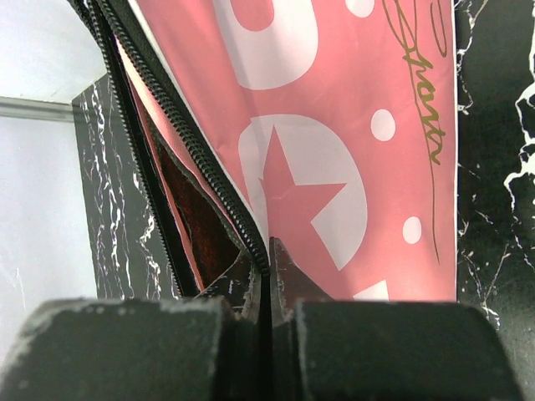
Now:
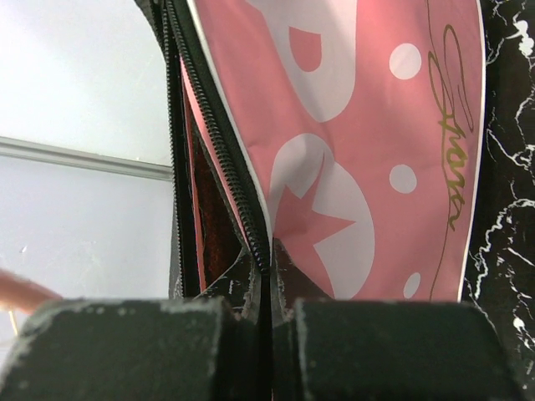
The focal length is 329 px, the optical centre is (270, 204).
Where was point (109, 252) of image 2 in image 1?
[6, 212]
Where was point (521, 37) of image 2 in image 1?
out of view
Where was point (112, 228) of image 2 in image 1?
[3, 183]
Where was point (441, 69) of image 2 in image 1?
out of view
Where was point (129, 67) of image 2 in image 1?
out of view
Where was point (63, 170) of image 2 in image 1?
out of view
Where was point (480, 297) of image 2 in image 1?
hidden
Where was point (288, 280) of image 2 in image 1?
on the gripper
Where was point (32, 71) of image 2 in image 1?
out of view
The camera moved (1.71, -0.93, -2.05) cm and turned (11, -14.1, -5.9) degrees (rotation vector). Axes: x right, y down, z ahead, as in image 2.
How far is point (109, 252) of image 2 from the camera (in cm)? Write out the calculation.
Match in image 1: (6, 212)
Lens distortion: small
Corrected for the turn = (6, 212) rotated by (-11, 14.1, 5.9) degrees = (114, 251)
Disparity in x = 114 − 109 = 5 px, too small to triangulate
Depth by eye ≈ 70.6 cm
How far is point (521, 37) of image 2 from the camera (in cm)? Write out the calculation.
Match in image 1: out of view, so can't triangulate
Depth by eye ≈ 23.5 cm
